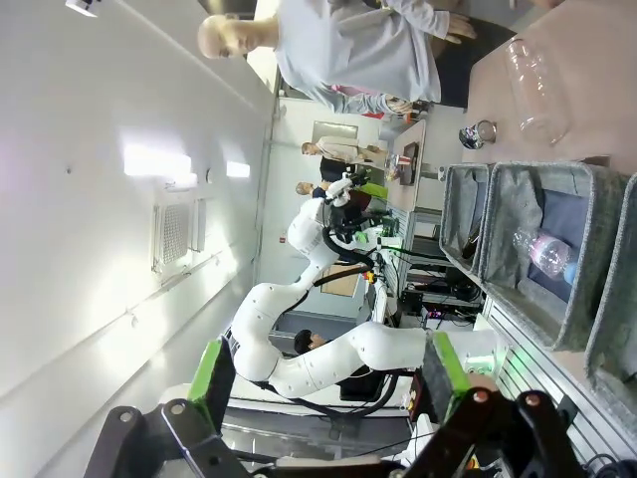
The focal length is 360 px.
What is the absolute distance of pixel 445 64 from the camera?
0.943m

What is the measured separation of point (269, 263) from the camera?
222.32 inches

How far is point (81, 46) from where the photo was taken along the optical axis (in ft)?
4.690

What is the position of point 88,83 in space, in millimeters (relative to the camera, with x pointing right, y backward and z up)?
(-1293, -1576, 912)

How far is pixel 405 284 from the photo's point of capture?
2369 millimetres

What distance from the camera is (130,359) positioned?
2262mm

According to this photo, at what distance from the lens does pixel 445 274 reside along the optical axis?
8.216 feet

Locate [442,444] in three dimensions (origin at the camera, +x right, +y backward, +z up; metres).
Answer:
(0.032, -0.080, -0.051)

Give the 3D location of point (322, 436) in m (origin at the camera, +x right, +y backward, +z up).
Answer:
(0.040, -3.228, -1.885)

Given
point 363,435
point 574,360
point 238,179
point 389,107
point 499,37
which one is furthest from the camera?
point 238,179

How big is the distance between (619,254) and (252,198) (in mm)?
5080

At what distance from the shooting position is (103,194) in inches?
74.44

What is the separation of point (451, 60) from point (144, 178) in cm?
219.0

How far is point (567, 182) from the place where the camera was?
1.436 feet

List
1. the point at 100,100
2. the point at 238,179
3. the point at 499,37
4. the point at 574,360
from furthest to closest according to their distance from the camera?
the point at 238,179 → the point at 100,100 → the point at 499,37 → the point at 574,360

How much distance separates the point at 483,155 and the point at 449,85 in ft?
0.986

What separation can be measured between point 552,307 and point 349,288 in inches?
108.37

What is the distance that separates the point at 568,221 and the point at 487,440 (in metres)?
0.510

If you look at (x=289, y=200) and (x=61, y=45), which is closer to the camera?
(x=61, y=45)

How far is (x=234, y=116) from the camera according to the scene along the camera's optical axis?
4067 millimetres

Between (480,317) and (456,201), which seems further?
(480,317)

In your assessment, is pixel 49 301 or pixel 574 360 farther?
pixel 49 301

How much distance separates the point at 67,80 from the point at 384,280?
2.470m
